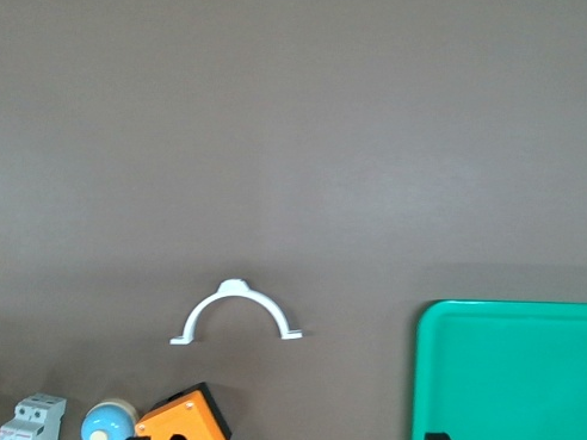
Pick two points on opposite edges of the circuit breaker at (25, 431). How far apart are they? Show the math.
Physical span ≈ 6.8 cm
Endpoints: (0, 427), (58, 437)
Span in pixels = √((58 − 0)² + (437 − 427)²) = 59 px
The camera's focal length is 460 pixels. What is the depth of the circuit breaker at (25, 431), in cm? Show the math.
Distance = focal length × physical span ÷ span in pixels = 460 × 6.8 ÷ 59 = 53.0 cm
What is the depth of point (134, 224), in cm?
54.0
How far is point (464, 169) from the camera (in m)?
0.53
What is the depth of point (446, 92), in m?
0.53
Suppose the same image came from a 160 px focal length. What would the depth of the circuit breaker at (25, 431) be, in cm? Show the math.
Distance = focal length × physical span ÷ span in pixels = 160 × 6.8 ÷ 59 = 18.4 cm
